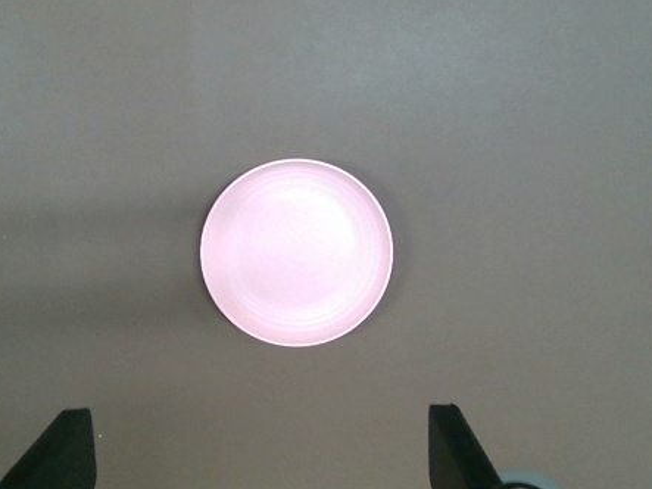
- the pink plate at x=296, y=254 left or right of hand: right
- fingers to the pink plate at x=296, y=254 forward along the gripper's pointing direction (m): 0.434
